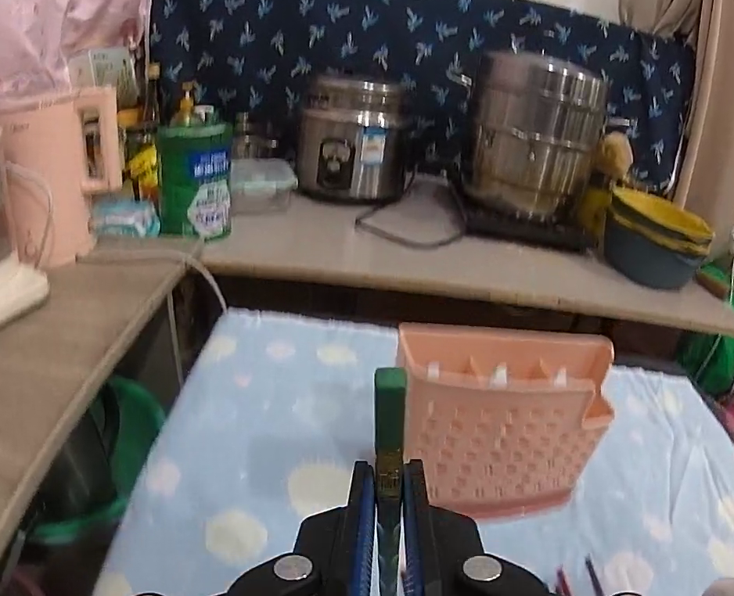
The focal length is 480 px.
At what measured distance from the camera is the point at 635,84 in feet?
3.40

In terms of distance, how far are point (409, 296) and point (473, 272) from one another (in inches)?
4.33

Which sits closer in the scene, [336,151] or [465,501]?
[465,501]

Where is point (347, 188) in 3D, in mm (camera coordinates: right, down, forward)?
(-41, -221, 959)

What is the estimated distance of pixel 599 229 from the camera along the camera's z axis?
1008mm

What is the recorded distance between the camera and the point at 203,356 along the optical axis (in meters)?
0.53

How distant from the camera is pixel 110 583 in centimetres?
27.1

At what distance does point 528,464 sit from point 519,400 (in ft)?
0.26

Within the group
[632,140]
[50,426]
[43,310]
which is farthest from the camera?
[632,140]

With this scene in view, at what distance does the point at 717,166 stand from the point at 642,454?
0.98 m

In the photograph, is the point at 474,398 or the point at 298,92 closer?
the point at 474,398

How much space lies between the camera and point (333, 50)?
1090 mm

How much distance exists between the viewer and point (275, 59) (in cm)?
111.2

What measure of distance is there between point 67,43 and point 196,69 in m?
0.39

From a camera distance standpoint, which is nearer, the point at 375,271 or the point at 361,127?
the point at 375,271

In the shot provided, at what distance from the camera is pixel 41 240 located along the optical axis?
0.56 metres

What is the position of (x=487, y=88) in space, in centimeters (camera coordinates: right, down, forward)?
(22.4, -40.7, 84.6)

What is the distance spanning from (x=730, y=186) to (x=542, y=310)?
2.452ft

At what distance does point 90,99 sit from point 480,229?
0.72m

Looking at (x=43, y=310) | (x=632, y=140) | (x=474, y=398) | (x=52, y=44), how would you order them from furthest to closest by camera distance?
(x=632, y=140), (x=52, y=44), (x=43, y=310), (x=474, y=398)

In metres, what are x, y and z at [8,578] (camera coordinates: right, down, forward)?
(-0.466, 0.337, 0.406)

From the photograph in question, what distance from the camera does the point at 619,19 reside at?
1.09 m

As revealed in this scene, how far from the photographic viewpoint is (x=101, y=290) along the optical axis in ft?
1.80
